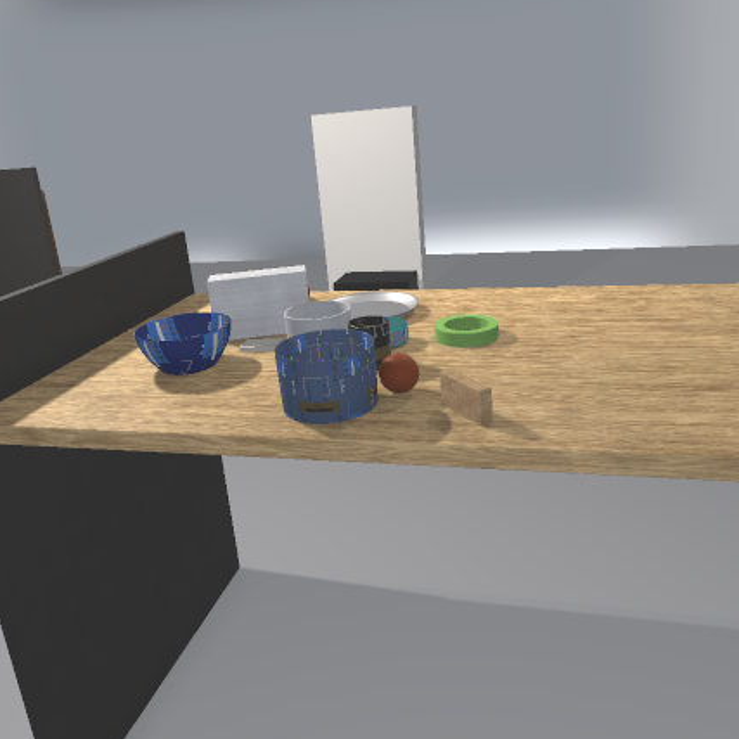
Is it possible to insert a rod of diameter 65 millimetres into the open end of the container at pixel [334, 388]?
Yes

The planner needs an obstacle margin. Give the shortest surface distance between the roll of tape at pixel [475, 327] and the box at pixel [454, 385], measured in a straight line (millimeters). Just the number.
217

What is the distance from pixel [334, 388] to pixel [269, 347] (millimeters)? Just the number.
344

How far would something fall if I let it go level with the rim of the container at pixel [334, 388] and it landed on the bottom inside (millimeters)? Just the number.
78

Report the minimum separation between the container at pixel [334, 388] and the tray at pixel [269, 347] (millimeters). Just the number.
199

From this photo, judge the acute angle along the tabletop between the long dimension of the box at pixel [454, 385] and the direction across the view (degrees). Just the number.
61

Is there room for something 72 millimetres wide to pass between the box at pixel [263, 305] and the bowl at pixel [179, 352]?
No

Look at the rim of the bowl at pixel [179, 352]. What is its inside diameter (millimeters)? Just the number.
156

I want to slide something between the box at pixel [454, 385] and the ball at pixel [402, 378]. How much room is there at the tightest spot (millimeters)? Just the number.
48

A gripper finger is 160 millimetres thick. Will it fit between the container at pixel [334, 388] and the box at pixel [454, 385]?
No

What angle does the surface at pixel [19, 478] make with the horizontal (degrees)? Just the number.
90

